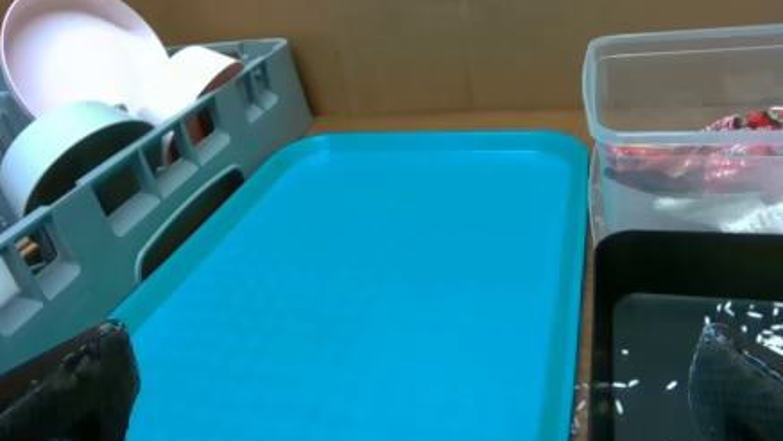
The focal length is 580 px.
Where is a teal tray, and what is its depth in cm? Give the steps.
Pixel: (353, 321)
Opposite edges: (129, 299), (579, 299)
Size in pixels = 579 − 129 = 450 px
True size ≈ 30.3 cm
Depth = focal length × true size / size in pixels = 580 × 30.3 / 450 = 39.1 cm
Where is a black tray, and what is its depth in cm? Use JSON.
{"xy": [669, 275], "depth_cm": 34.5}
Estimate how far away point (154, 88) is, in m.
0.526
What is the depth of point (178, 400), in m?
0.333
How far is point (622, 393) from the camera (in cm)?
29.2
